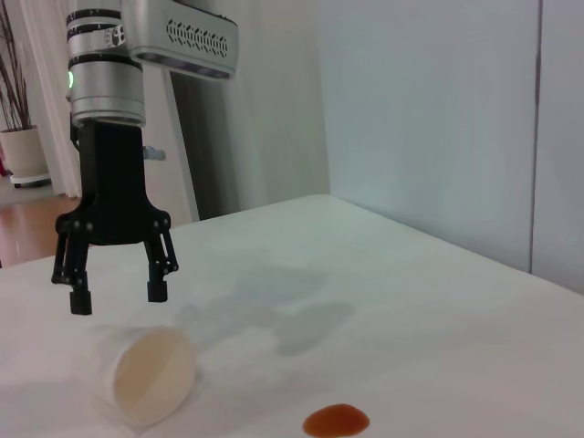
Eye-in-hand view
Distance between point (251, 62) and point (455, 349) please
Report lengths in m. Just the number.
1.450
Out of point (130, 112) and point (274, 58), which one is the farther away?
point (274, 58)
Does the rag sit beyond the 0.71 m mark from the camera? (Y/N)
not in this picture
